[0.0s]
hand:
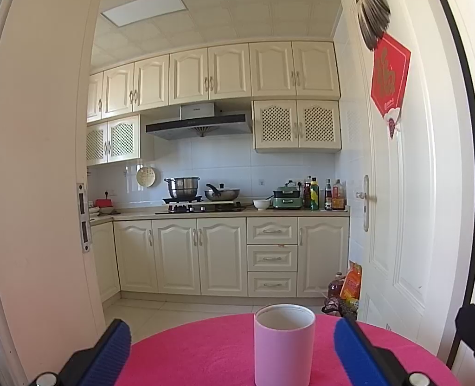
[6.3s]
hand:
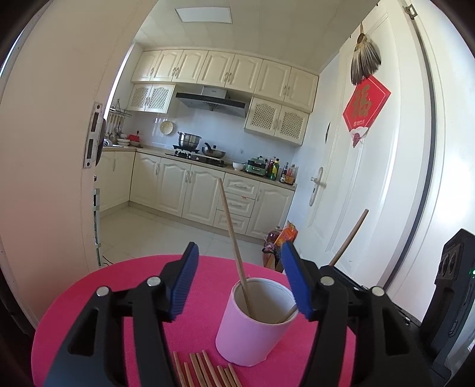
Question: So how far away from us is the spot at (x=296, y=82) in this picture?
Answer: 1.86 m

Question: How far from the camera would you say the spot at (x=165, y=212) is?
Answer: 2.19 m

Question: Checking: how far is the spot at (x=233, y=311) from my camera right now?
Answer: 0.16 m

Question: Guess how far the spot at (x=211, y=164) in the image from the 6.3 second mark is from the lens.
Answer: 2.15 m

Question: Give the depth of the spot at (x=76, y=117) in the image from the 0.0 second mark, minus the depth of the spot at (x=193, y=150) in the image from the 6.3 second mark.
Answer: -1.74 m

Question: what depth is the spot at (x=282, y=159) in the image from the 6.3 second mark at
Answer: 2.38 m

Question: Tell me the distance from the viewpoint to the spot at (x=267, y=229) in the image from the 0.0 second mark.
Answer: 2.19 m

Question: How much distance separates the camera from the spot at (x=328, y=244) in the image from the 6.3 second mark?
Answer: 0.73 m

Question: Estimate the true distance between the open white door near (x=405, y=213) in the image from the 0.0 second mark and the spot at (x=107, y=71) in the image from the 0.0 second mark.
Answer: 2.89 m

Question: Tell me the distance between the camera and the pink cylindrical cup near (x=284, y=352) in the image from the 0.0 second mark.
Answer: 0.30 m

